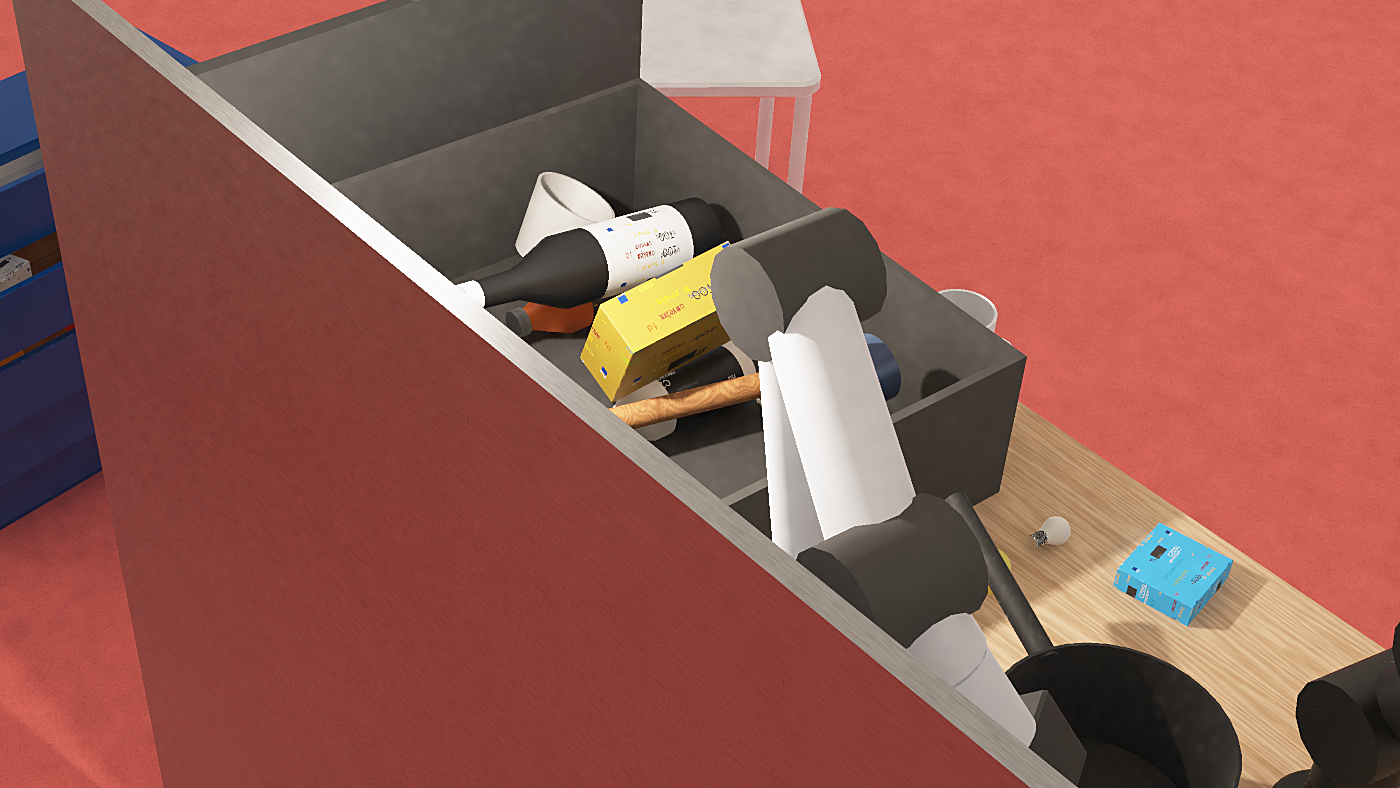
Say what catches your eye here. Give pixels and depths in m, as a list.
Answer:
- bottle (603, 257): 1.926 m

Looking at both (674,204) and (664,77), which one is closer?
(674,204)

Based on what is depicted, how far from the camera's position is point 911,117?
4.098 metres

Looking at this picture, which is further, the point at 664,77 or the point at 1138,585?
the point at 664,77

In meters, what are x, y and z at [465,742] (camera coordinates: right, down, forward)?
(-0.195, 0.290, 1.599)

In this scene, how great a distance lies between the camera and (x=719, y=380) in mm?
1913

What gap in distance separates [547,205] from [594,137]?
165mm

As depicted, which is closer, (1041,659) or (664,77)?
(1041,659)

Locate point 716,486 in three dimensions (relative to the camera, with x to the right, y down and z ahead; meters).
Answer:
(0.016, 0.090, 1.869)

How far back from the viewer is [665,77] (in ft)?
10.728

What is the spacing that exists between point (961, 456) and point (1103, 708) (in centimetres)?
29.2

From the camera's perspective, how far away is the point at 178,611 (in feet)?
6.806

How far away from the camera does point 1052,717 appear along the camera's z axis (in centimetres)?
130.2

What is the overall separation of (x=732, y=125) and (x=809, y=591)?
2.987 metres

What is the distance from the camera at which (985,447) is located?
1.824 metres

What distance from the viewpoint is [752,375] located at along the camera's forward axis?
6.221 feet

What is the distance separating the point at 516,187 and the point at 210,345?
1.638 feet

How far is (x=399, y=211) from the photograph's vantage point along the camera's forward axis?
2.002 metres
